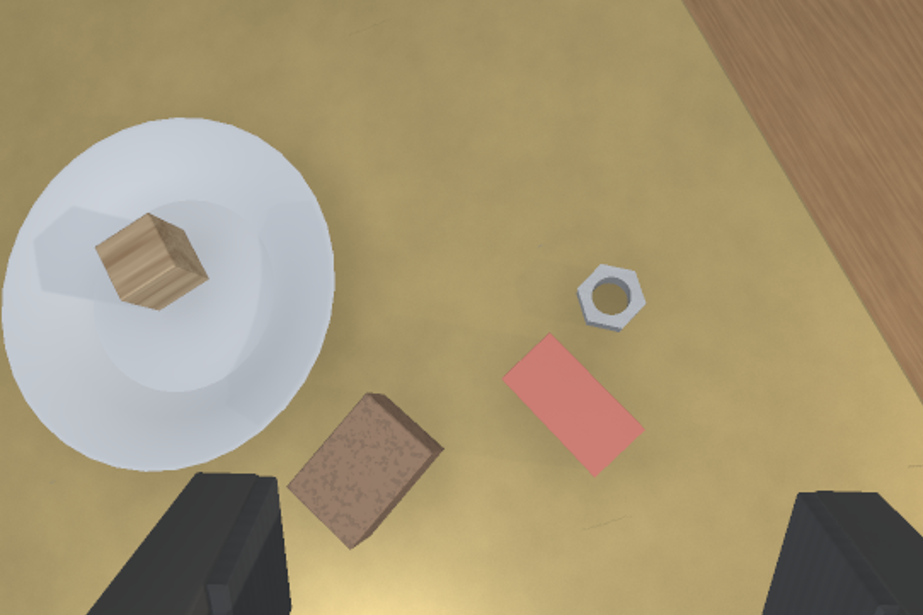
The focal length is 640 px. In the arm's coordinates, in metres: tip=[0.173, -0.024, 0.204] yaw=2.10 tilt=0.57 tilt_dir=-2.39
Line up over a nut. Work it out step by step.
Nut: pixel (624, 283)
Going straight down, the gripper lands at: (548, 446)
Gap right in the picture: about 0.041 m
Gap up in the picture: about 0.090 m
Picture right, in the arm's axes = (cos(yaw), sin(yaw)) = (cos(2.10), sin(2.10)) = (-0.505, 0.863)
Picture up, in the arm's axes = (-sin(yaw), cos(yaw)) = (-0.863, -0.505)
Move = gap right * picture right + gap up * picture up = 0.041 * (-0.505, 0.863) + 0.090 * (-0.863, -0.505) = (-0.098, -0.010) m
New position = tip + move = (0.173, -0.024) + (-0.098, -0.010) = (0.075, -0.034) m
Distance to move = sqrt((-0.098)^2 + (-0.010)^2) = 0.099 m
Lined up before the move (within 0.02 m)? 0.099 >= 0.02, so no
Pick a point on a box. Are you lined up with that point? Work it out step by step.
Box: pixel (365, 469)
Going straight down, the gripper lands at: (548, 446)
Gap right in the picture: about -0.093 m
Gap up in the picture: about -0.013 m
Picture right, in the arm's axes = (cos(yaw), sin(yaw)) = (cos(2.10), sin(2.10)) = (-0.505, 0.863)
Picture up, in the arm's axes = (-sin(yaw), cos(yaw)) = (-0.863, -0.505)
Move = gap right * picture right + gap up * picture up = -0.093 * (-0.505, 0.863) + (-0.013) * (-0.863, -0.505) = (0.058, -0.074) m
New position = tip + move = (0.173, -0.024) + (0.058, -0.074) = (0.231, -0.098) m
Distance to move = sqrt(0.058^2 + (-0.074)^2) = 0.094 m
Lined up (within 0.02 m)? 0.094 >= 0.02, so no
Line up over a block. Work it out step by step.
Block: pixel (573, 404)
Going straight down, the gripper lands at: (548, 446)
Gap right in the picture: about 0.013 m
Gap up in the picture: about 0.024 m
Picture right, in the arm's axes = (cos(yaw), sin(yaw)) = (cos(2.10), sin(2.10)) = (-0.505, 0.863)
Picture up, in the arm's axes = (-sin(yaw), cos(yaw)) = (-0.863, -0.505)
Move = gap right * picture right + gap up * picture up = 0.013 * (-0.505, 0.863) + 0.024 * (-0.863, -0.505) = (-0.027, -0.001) m
New position = tip + move = (0.173, -0.024) + (-0.027, -0.001) = (0.146, -0.025) m
Distance to move = sqrt((-0.027)^2 + (-0.001)^2) = 0.027 m
Lined up before the move (within 0.02 m)? 0.027 >= 0.02, so no
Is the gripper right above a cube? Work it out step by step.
Cube: pixel (150, 263)
Going straight down, the gripper lands at: (548, 446)
Gap right in the picture: about -0.222 m
Gap up in the picture: about 0.096 m
Picture right, in the arm's axes = (cos(yaw), sin(yaw)) = (cos(2.10), sin(2.10)) = (-0.505, 0.863)
Picture up, in the arm's axes = (-sin(yaw), cos(yaw)) = (-0.863, -0.505)
Move = gap right * picture right + gap up * picture up = -0.222 * (-0.505, 0.863) + 0.096 * (-0.863, -0.505) = (0.029, -0.240) m
New position = tip + move = (0.173, -0.024) + (0.029, -0.240) = (0.202, -0.264) m
Distance to move = sqrt(0.029^2 + (-0.240)^2) = 0.242 m
Lined up (within 0.02 m)? 0.242 >= 0.02, so no
